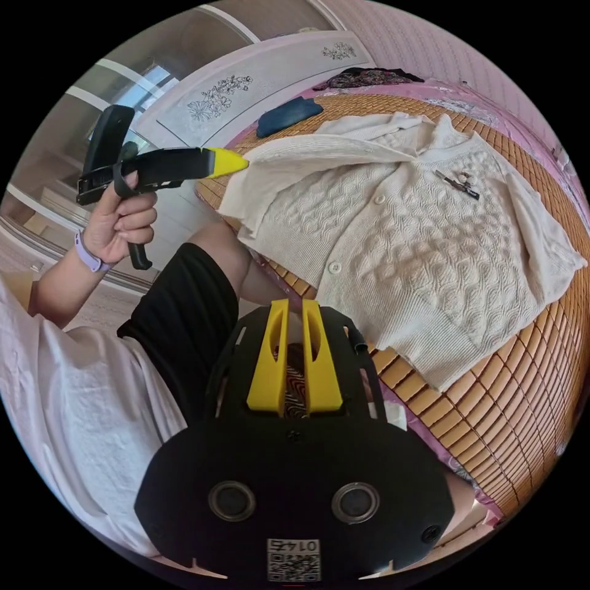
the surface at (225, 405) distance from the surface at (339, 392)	4.5 cm
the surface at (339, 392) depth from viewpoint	6.1 cm
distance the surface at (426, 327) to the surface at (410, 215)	13.5 cm
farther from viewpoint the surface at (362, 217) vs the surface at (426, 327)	The surface at (362, 217)
